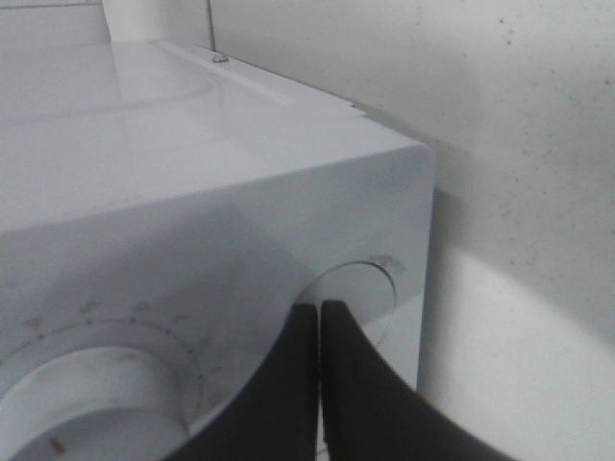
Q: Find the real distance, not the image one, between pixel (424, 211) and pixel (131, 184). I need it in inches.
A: 2.8 in
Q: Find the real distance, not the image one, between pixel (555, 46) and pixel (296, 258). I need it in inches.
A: 2.9 in
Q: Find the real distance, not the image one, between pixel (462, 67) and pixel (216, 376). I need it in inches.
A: 4.0 in
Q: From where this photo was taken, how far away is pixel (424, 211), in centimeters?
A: 12.6 cm
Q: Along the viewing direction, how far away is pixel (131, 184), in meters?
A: 0.100 m
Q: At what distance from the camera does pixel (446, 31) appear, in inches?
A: 5.4 in
